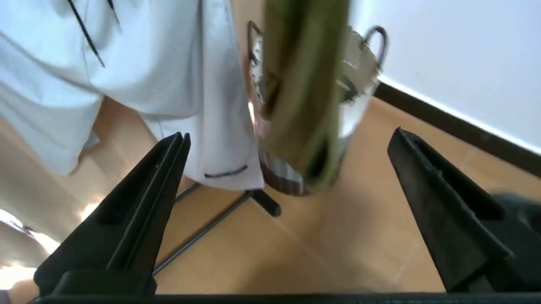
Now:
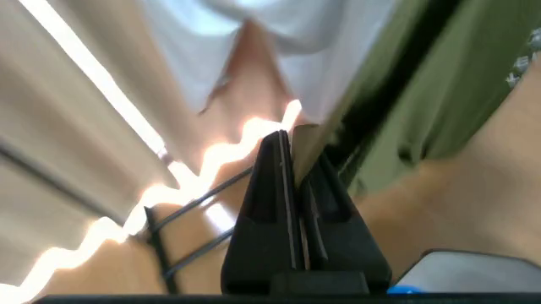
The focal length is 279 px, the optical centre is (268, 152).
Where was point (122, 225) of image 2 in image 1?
out of view
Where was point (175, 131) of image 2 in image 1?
[36, 198]
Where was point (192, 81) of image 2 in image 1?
[51, 147]
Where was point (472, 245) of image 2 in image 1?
[343, 274]
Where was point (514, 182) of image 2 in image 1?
[369, 212]
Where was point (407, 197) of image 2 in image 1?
[290, 237]
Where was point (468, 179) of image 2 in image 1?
[338, 214]
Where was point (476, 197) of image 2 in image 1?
[344, 229]
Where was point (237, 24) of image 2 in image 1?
[97, 95]
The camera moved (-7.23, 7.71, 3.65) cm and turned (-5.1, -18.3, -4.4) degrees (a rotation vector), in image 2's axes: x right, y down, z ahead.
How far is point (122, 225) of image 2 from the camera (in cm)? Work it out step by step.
Same point in image 1: out of view, so can't triangulate
Estimated depth ~ 97.6 cm
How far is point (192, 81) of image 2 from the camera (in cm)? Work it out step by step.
Same point in image 1: (51, 147)
Lens distortion: small
Corrected for the turn = (51, 147) rotated by (5.1, 18.3, 4.4) degrees = (169, 114)
Shift in y = 114 - 81 = 33 px
Pixels from centre = 114 - 152 = -38 px
Depth = (focal length * move down - pixels from centre * move ahead) / shift = (279 * 7.71 - (-38) * 3.65) / 33 = (2151.09 - (-138.7)) / 33 = 2289.79 / 33 = 69.4 cm
